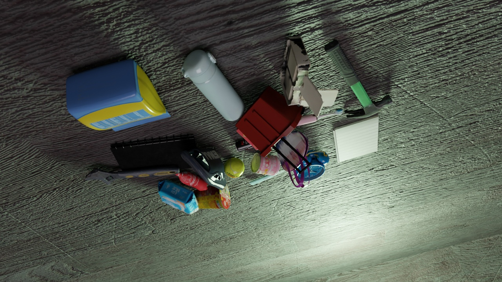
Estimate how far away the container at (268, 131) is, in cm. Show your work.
Opposite edges: (247, 110), (305, 160)
Actual size across the line of sight ≈ 19.6 cm
Size in the image = √((305 - 247)² + (160 - 110)²) = 77 px
Focal length ≈ 360 px
Distance from the camera = focal length · actual size / size in the image = 360 · 19.6 / 77 = 91.6 cm
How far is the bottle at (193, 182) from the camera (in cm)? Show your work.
Opposite edges: (175, 174), (207, 187)
Actual size across the line of sight ≈ 11.5 cm
Size in the image = √((207 - 175)² + (187 - 174)²) = 35 px
Distance from the camera = focal length · actual size / size in the image = 360 · 11.5 / 35 = 118.3 cm
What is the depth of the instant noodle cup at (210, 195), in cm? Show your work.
Opposite edges: (196, 198), (230, 196)
Actual size across the line of sight ≈ 12.0 cm
Size in the image = √((230 - 196)² + (198 - 196)²) = 34 px
Distance from the camera = focal length · actual size / size in the image = 360 · 12.0 / 34 = 127.1 cm
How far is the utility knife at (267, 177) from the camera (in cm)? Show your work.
Opposite edges: (249, 184), (282, 171)
Actual size across the line of sight ≈ 12.5 cm
Size in the image = √((282 - 249)² + (184 - 171)²) = 35 px
Distance from the camera = focal length · actual size / size in the image = 360 · 12.5 / 35 = 128.6 cm
